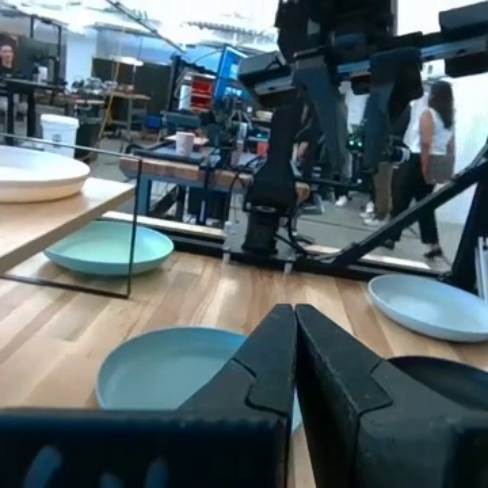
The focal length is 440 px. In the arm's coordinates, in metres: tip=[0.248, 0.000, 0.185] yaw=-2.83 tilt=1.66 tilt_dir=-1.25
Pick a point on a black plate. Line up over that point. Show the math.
Black plate: pixel (464, 384)
Spot straight below the gripper: below the image
Gap right in the image: about 0.240 m
Gap up in the image: about 0.312 m
Image right, in the arm's axes = (cos(yaw), sin(yaw)) = (cos(-2.83), sin(-2.83)) = (-0.952, -0.307)
Image up, in the arm's axes = (-sin(yaw), cos(yaw)) = (0.307, -0.952)
Move = gap right * image right + gap up * image up = 0.240 * (-0.952, -0.307) + 0.312 * (0.307, -0.952) = (-0.133, -0.371) m
Target = tip + move = (0.248, 0.000) + (-0.133, -0.371) = (0.115, -0.371) m
Length of the move = sqrt((-0.133)^2 + (-0.371)^2) = 0.394 m
Lined up before the move (within 0.02 m)? 0.394 >= 0.02, so no
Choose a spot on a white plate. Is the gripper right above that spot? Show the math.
White plate: pixel (30, 182)
Spot straight below the gripper: below the image
Gap right in the image: about -0.197 m
Gap up in the image: about 0.264 m
Image right, in the arm's axes = (cos(yaw), sin(yaw)) = (cos(-2.83), sin(-2.83)) = (-0.952, -0.307)
Image up, in the arm's axes = (-sin(yaw), cos(yaw)) = (0.307, -0.952)
Move = gap right * image right + gap up * image up = -0.197 * (-0.952, -0.307) + 0.264 * (0.307, -0.952) = (0.269, -0.191) m
Target = tip + move = (0.248, 0.000) + (0.269, -0.191) = (0.517, -0.191) m
Length of the move = sqrt(0.269^2 + (-0.191)^2) = 0.330 m
Lined up (within 0.02 m)? 0.330 >= 0.02, so no
